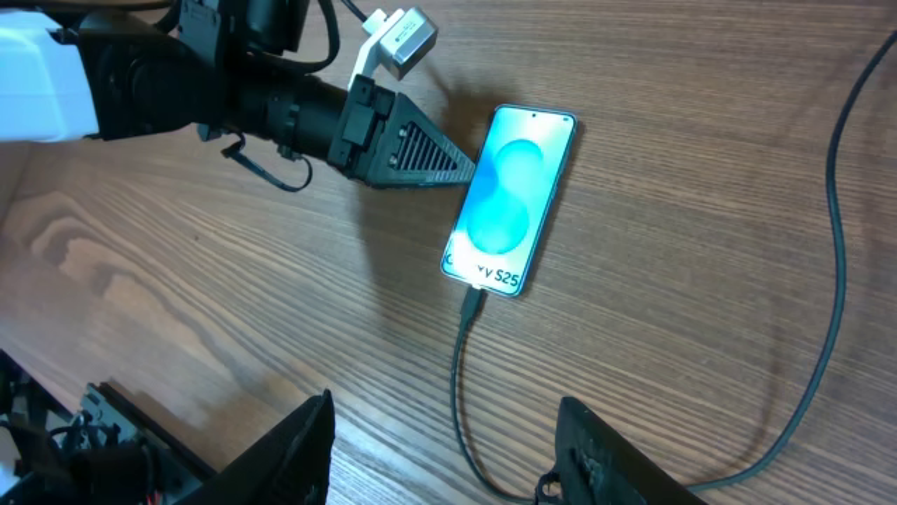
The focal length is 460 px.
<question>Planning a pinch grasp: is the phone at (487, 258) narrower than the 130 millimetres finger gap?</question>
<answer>Yes.</answer>
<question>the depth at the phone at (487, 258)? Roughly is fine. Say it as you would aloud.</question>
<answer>Three hundred fifty-one millimetres.</answer>
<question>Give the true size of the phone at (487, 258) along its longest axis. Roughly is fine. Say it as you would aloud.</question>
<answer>One hundred forty-seven millimetres.</answer>
